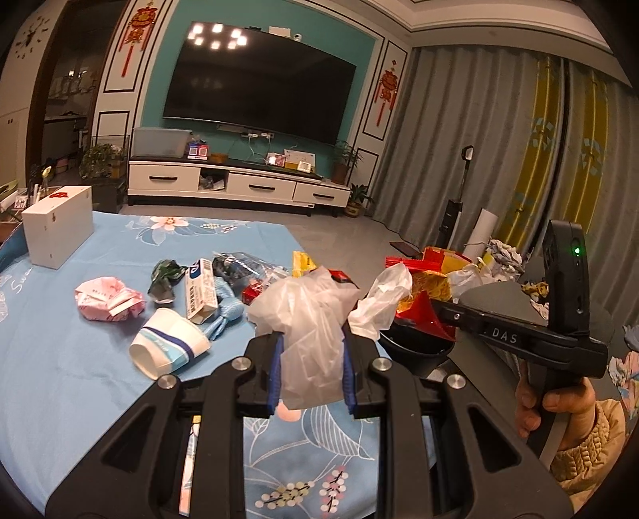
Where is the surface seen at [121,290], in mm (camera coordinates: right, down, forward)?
(-248, 44, 250)

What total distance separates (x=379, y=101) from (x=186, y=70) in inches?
78.51

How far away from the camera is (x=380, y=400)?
64mm

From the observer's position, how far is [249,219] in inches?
73.73

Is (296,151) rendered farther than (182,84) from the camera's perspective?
Yes

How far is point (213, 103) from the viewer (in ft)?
5.380

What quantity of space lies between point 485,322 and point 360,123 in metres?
2.677

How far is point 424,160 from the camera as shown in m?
2.202

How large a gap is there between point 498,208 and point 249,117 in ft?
7.319

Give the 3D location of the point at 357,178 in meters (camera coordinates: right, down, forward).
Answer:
(0.534, -0.884, 2.641)

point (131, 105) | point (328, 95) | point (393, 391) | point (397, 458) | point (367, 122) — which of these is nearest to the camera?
point (397, 458)

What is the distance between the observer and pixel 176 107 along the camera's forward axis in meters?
1.521

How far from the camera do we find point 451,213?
66.69 inches

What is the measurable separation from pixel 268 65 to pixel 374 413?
235.8cm

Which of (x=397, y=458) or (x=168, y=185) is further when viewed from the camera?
(x=168, y=185)

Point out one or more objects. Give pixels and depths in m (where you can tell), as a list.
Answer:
- blue floral cloth (59, 359)
- crumpled white plastic bag (308, 318): 0.103 m

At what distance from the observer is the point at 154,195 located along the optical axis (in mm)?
1607

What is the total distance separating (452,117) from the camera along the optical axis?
71.70 inches
